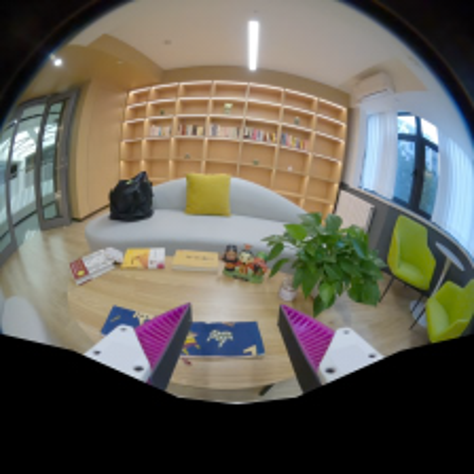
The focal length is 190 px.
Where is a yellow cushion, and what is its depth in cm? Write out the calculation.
Location: (208, 195)
Edges: (187, 194), (229, 194)
Size in the image = 229 − 187 = 42 px
Real size ≈ 37.6 cm
Depth = focal length × real size / size in the image = 190 × 37.6 / 42 = 170.1 cm
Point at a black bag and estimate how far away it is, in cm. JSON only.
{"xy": [132, 199], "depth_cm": 120.8}
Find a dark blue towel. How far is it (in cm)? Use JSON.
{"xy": [212, 337], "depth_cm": 48.0}
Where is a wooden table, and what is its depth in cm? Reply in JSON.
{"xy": [233, 373], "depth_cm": 38.5}
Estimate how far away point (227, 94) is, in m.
2.351
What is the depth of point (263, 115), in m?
2.523
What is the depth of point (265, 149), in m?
2.844
